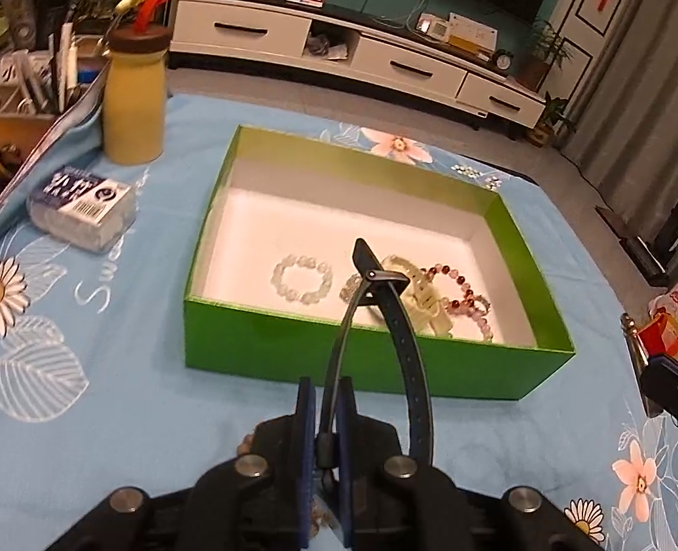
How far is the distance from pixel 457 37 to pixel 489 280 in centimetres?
208.0

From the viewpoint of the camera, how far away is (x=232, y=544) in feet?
0.188

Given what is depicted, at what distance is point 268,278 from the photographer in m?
0.319

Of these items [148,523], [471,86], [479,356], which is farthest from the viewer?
[471,86]

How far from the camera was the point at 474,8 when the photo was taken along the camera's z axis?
1.805 m

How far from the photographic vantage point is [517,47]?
6.525ft

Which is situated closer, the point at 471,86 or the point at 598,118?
the point at 471,86

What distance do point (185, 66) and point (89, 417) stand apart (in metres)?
1.855

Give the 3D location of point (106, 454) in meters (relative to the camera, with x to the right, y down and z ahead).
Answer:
(-0.135, 0.104, 0.189)

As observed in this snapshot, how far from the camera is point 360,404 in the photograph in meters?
0.268

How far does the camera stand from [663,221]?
177.2 centimetres

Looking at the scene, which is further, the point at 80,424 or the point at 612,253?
the point at 612,253

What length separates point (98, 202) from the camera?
275 mm

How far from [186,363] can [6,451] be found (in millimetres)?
137

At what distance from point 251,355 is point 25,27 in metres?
0.455

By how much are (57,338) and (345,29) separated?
6.294 feet

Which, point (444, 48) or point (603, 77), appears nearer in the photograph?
point (444, 48)

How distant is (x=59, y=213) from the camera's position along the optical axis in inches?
10.25

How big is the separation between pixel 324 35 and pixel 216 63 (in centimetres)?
53.1

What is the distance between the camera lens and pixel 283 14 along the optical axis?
4.815 ft

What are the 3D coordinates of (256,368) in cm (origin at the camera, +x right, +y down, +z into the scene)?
(-5.2, 5.9, 24.7)

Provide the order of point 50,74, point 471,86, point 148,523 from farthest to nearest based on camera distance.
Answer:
1. point 471,86
2. point 50,74
3. point 148,523

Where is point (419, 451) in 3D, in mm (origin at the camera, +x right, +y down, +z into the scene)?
(24, 51, 109)
